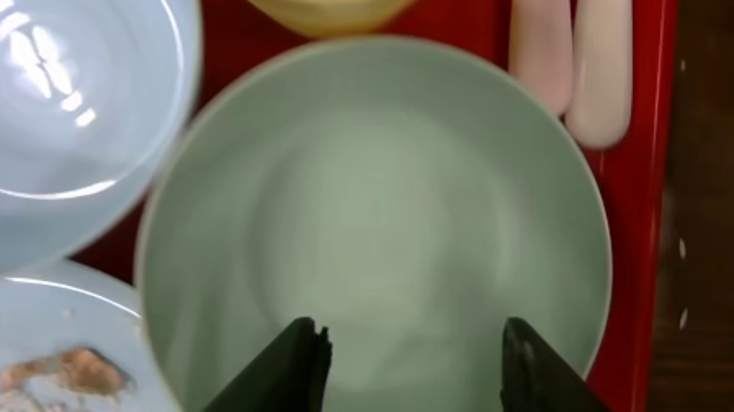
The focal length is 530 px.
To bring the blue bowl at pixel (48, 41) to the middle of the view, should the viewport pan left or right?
left

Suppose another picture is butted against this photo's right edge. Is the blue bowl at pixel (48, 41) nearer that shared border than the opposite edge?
no

